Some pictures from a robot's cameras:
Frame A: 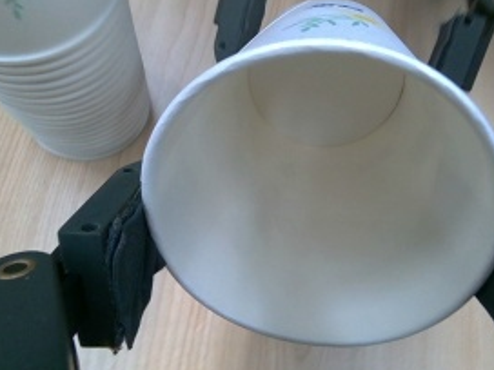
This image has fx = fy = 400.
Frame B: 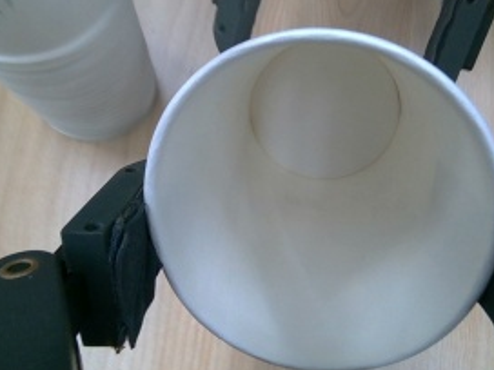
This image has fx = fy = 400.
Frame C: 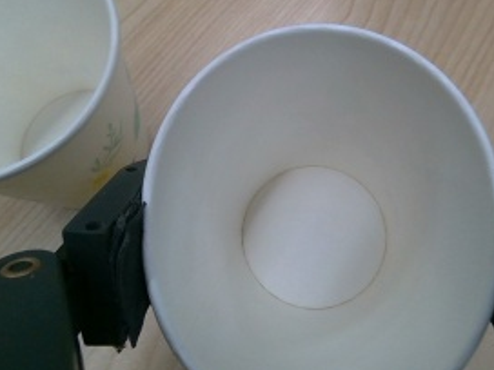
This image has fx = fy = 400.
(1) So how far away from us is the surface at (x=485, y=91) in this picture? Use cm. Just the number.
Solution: 18.3
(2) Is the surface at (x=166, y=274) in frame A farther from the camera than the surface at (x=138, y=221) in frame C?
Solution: Yes
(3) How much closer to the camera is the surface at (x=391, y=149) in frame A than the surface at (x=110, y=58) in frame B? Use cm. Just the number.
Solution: 3.6
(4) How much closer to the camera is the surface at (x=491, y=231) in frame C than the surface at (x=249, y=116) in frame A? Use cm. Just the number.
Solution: 6.8
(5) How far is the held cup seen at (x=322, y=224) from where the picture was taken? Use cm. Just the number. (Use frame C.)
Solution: 14.2
